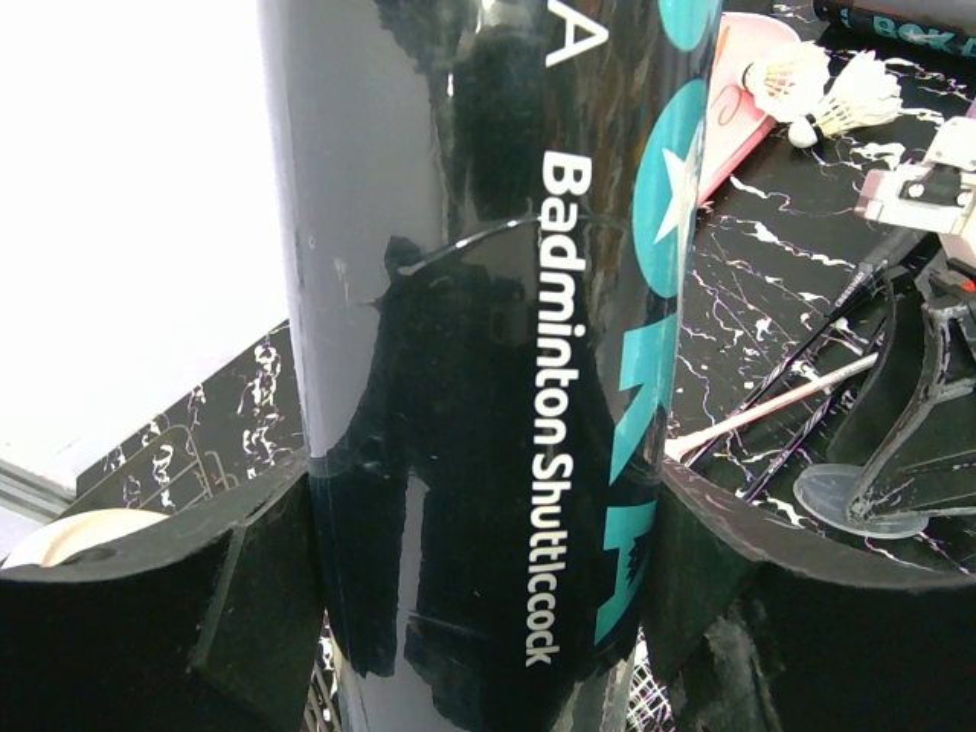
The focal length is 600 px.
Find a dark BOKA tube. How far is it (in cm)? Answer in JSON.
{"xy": [490, 159], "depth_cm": 6.8}
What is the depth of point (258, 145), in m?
0.59
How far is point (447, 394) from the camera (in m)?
0.08
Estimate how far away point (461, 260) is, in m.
0.07
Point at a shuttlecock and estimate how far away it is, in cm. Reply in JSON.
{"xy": [787, 80], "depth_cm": 54.0}
